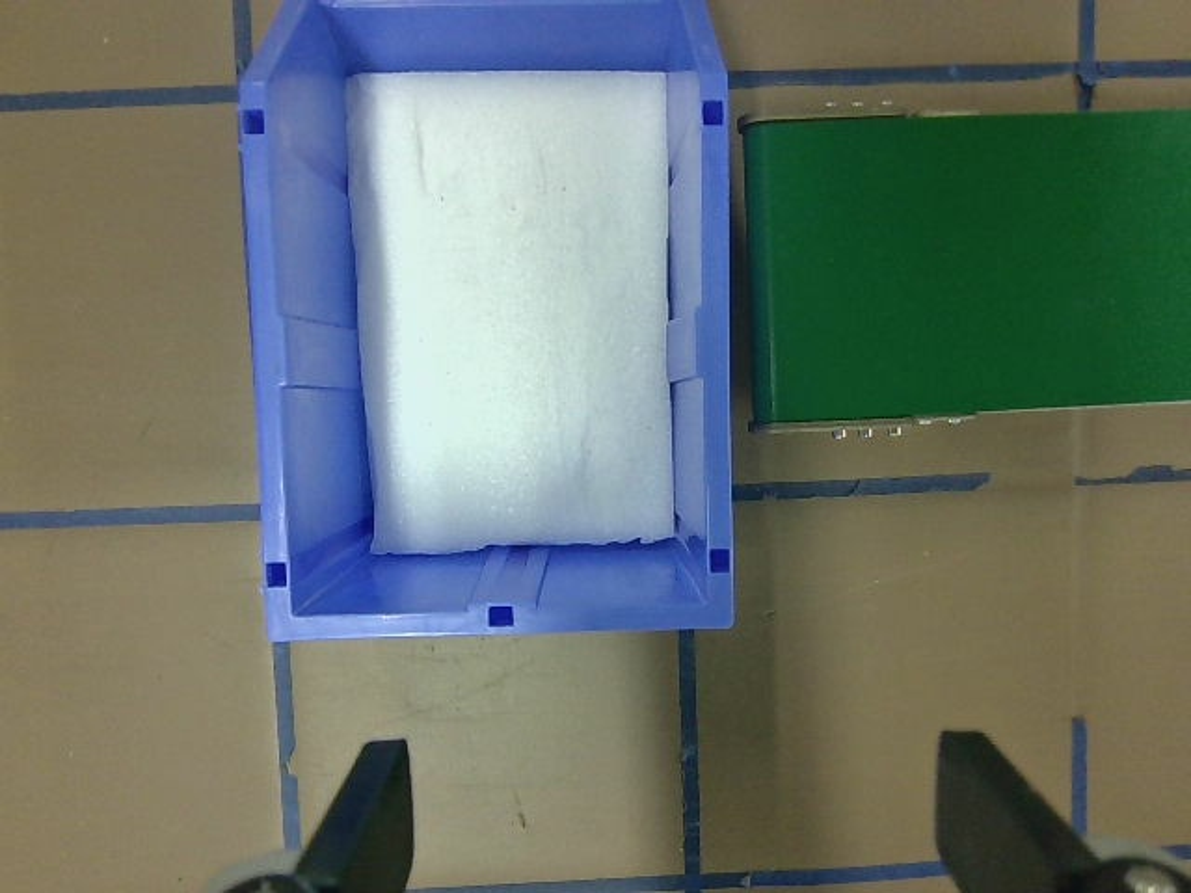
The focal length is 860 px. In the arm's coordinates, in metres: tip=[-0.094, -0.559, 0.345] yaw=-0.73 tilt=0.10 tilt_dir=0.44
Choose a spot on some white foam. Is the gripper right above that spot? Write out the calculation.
White foam: at (510, 186)
Spot straight below the gripper: (606, 540)
Offset right in the picture ≈ -0.048 m
Offset up in the picture ≈ 0.193 m
Picture right, in the arm's axes = (cos(yaw), sin(yaw)) = (cos(-0.73), sin(-0.73)) = (0.745, -0.667)
Picture up, in the arm's axes = (-sin(yaw), cos(yaw)) = (0.667, 0.745)
Move = offset right × picture right + offset up × picture up = -0.048 × (0.745, -0.667) + 0.193 × (0.667, 0.745) = (0.093, 0.176) m
New position = tip + move = (-0.094, -0.559) + (0.093, 0.176) = (-0.001, -0.383) m
Distance to move = √(0.093² + 0.176²) = 0.199 m
Lined up (within 0.02 m)? 0.199 ≥ 0.02, so no
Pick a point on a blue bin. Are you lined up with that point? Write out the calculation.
Blue bin: at (328, 590)
Spot straight below the gripper: (606, 540)
Offset right in the picture ≈ -0.134 m
Offset up in the picture ≈ -0.012 m
Picture right, in the arm's axes = (cos(yaw), sin(yaw)) = (cos(-0.73), sin(-0.73)) = (0.745, -0.667)
Picture up, in the arm's axes = (-sin(yaw), cos(yaw)) = (0.667, 0.745)
Move = offset right × picture right + offset up × picture up = -0.134 × (0.745, -0.667) + (-0.012) × (0.667, 0.745) = (-0.108, 0.080) m
New position = tip + move = (-0.094, -0.559) + (-0.108, 0.080) = (-0.202, -0.479) m
Distance to move = √((-0.108)² + 0.080²) = 0.134 m
Lined up (within 0.02 m)? 0.134 ≥ 0.02, so no
